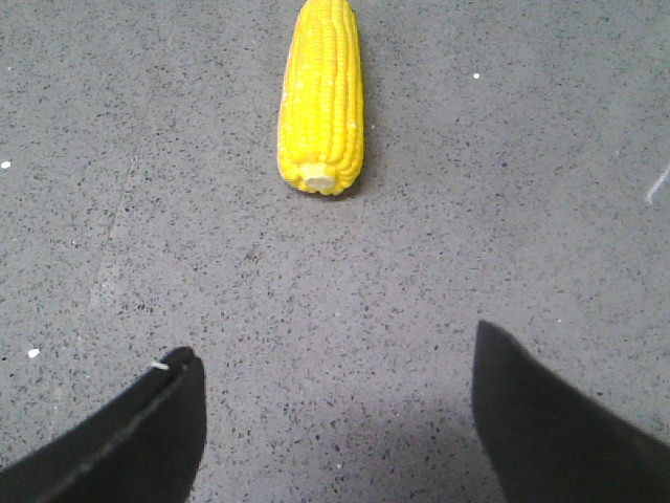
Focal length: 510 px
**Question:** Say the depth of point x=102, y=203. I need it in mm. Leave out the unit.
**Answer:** 313

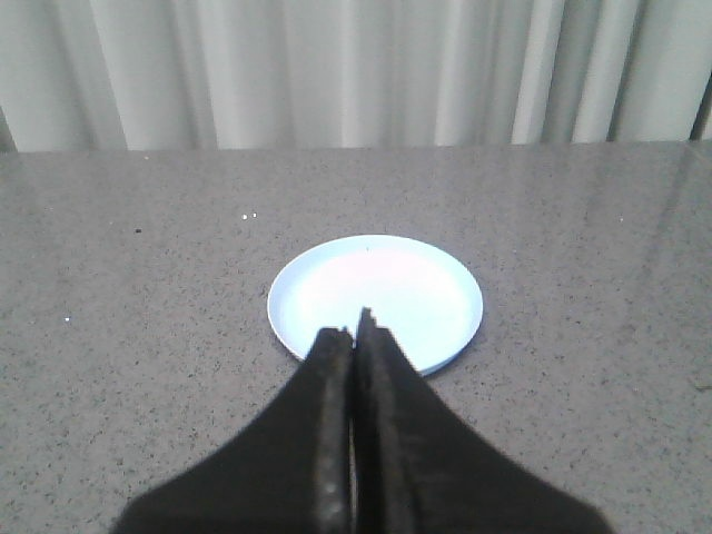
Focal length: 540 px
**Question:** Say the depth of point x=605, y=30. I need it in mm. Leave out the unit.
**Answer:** 689

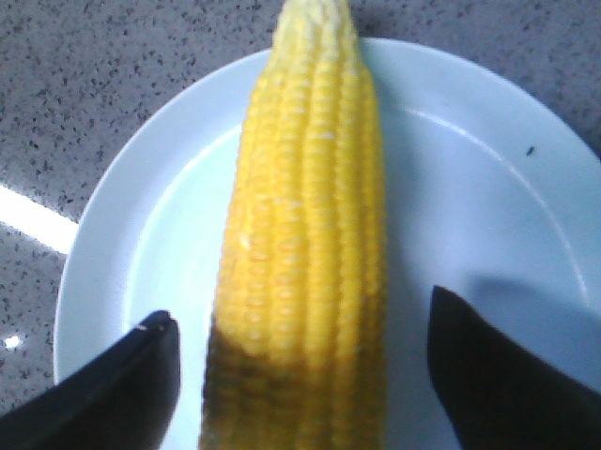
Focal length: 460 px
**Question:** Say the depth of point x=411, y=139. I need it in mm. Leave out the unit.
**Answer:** 152

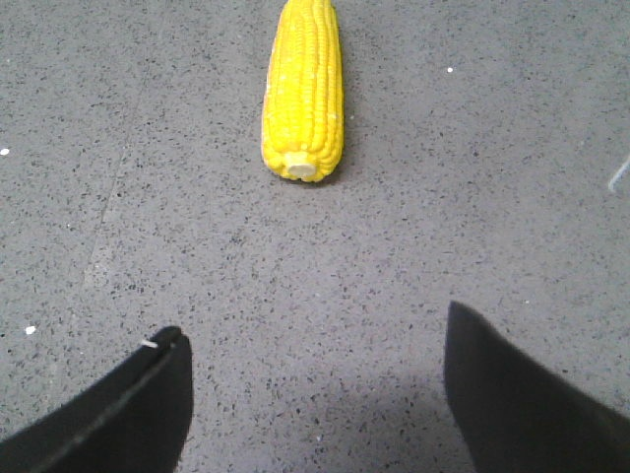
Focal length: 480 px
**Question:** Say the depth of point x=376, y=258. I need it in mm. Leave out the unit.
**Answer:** 287

